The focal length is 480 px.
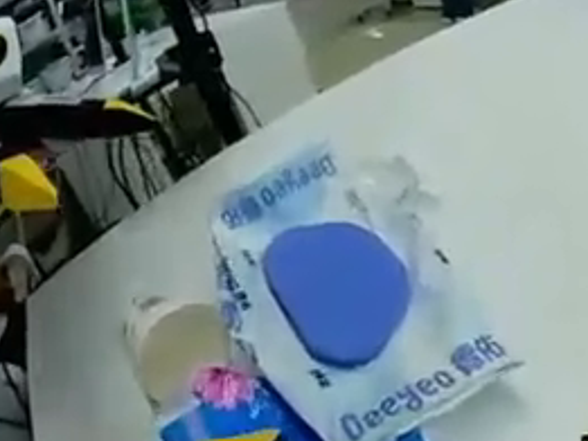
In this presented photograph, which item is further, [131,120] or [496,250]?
[131,120]

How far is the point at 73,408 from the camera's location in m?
0.36

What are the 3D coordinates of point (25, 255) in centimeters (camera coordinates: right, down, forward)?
(-76.6, 9.1, 117.8)

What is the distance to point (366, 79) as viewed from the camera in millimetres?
693

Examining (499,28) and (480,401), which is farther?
(499,28)

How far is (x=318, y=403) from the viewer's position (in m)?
0.22

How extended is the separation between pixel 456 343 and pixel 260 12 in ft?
6.48

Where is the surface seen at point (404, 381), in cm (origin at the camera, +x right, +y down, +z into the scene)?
(5.0, 7.7, 21.2)

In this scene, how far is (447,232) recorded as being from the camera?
1.132 feet

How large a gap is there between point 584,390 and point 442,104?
40.0cm

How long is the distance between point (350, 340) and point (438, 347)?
4.6 centimetres

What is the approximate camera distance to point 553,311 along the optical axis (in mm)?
247

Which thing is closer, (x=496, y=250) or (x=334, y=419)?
(x=334, y=419)

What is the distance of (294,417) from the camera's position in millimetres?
228

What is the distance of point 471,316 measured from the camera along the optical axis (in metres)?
0.23

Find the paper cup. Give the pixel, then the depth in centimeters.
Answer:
(170, 343), 29.7 centimeters

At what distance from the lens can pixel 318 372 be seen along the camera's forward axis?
0.24m

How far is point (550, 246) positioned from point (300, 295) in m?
0.17
